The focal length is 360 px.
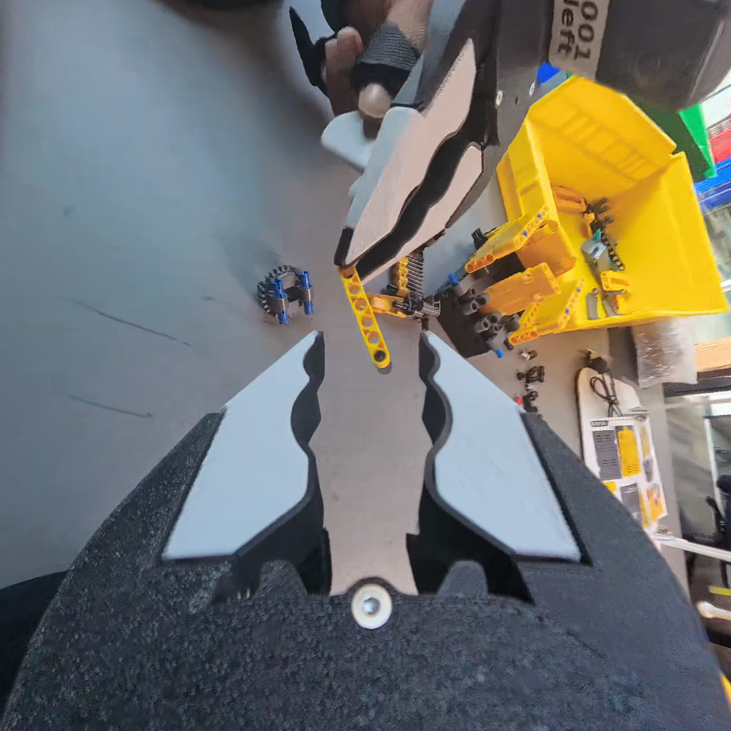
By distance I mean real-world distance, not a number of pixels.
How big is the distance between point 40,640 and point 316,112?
292 millimetres

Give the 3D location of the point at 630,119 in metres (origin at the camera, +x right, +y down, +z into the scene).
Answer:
(0.270, -0.250, 0.366)

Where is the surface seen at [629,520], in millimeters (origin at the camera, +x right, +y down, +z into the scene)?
(49, 29, 66)

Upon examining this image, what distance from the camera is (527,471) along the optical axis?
7.6 cm

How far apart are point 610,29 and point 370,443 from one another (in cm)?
23.0

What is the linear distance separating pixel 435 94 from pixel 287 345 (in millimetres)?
134

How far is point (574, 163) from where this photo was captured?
414 mm

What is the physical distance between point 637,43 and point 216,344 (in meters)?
0.229

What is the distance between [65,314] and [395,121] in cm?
15.5

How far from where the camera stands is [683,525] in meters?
2.190

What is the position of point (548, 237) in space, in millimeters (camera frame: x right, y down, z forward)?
(144, -100, 282)

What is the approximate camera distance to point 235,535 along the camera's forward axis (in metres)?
0.065

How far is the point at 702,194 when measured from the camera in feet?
12.342

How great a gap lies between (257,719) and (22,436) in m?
0.150

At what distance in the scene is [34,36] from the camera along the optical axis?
167 mm

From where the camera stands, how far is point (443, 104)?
0.149 meters

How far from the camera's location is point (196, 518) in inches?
2.67

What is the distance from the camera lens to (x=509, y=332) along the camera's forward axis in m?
0.278
